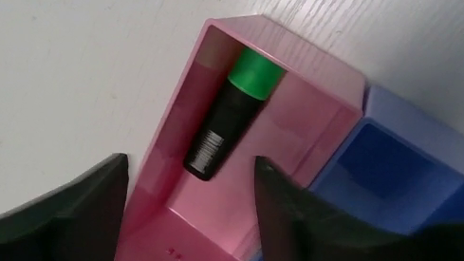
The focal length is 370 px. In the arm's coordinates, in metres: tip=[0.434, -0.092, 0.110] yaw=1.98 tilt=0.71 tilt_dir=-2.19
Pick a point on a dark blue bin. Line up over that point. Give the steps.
Dark blue bin: pixel (391, 164)
Going straight down, the gripper lands at: (252, 113)
Gap right in the picture ≈ 0.079 m
Gap up in the picture ≈ -0.024 m
Picture right, in the arm's axes = (cos(yaw), sin(yaw)) = (cos(1.98), sin(1.98)) = (-0.398, 0.917)
Picture up, in the arm's axes = (-sin(yaw), cos(yaw)) = (-0.917, -0.398)
Move = gap right × picture right + gap up × picture up = 0.079 × (-0.398, 0.917) + (-0.024) × (-0.917, -0.398) = (-0.009, 0.082) m
Goal = tip + move = (0.434, -0.092) + (-0.009, 0.082) = (0.425, -0.010) m
Distance to move = √((-0.009)² + 0.082²) = 0.082 m
Lined up to begin with (within 0.02 m)? 0.082 ≥ 0.02, so no
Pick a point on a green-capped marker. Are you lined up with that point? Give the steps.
Green-capped marker: pixel (235, 112)
Going straight down, the gripper lands at: (252, 113)
Gap right in the picture ≈ -0.010 m
Gap up in the picture ≈ 0.000 m
Picture right, in the arm's axes = (cos(yaw), sin(yaw)) = (cos(1.98), sin(1.98)) = (-0.398, 0.917)
Picture up, in the arm's axes = (-sin(yaw), cos(yaw)) = (-0.917, -0.398)
Move = gap right × picture right + gap up × picture up = -0.010 × (-0.398, 0.917) + 0.000 × (-0.917, -0.398) = (0.004, -0.009) m
Goal = tip + move = (0.434, -0.092) + (0.004, -0.009) = (0.438, -0.101) m
Distance to move = √(0.004² + (-0.009)²) = 0.010 m
Lined up (within 0.02 m)? 0.010 < 0.02, so yes
